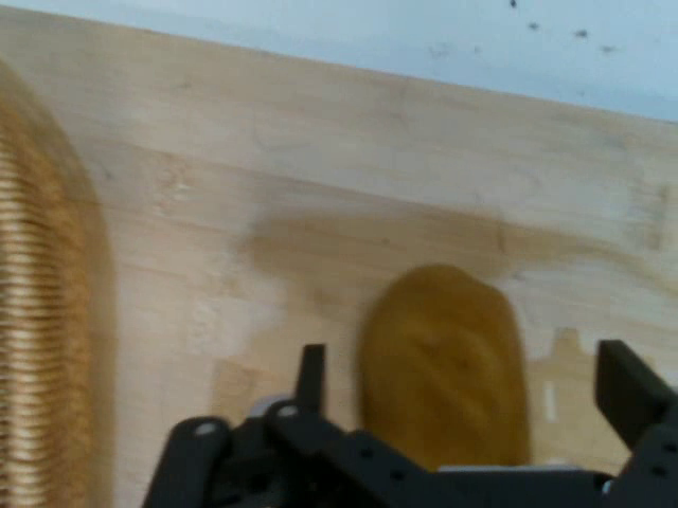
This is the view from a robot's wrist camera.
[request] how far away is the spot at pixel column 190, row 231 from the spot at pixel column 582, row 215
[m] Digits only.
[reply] 0.147
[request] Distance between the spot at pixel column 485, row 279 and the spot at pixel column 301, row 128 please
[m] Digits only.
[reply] 0.091
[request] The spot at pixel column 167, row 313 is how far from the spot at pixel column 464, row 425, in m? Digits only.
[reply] 0.119
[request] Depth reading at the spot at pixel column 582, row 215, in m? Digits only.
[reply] 0.232
